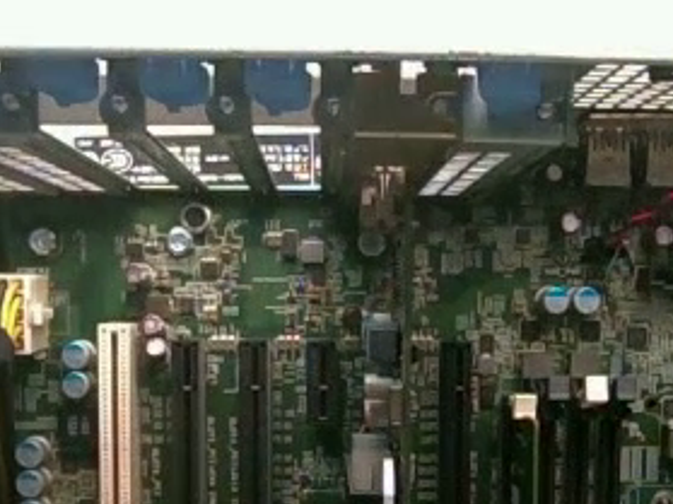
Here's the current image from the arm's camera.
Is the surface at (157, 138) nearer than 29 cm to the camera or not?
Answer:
yes
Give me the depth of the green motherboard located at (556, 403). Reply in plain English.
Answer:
The green motherboard located at (556, 403) sits about 27.5 cm away.
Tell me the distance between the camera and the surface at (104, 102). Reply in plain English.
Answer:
Roughly 18.5 cm from the viewpoint.
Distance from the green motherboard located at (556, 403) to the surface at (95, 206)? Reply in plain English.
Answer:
15.0 cm
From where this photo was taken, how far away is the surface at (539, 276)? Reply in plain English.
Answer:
29.3 cm, roughly.
